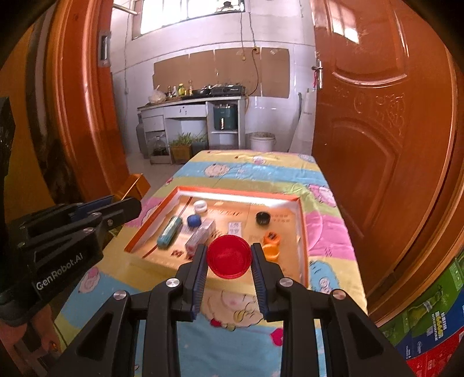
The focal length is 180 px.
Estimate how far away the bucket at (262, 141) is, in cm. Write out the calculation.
Real size ≈ 27.6 cm
Opposite edges: (249, 142), (275, 142)
Size in the image = 275 - 249 = 26 px
Depth = focal length * real size / size in the image = 180 * 27.6 / 26 = 191.1 cm
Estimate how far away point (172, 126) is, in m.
1.88
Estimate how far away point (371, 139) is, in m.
0.48
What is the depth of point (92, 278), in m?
0.24
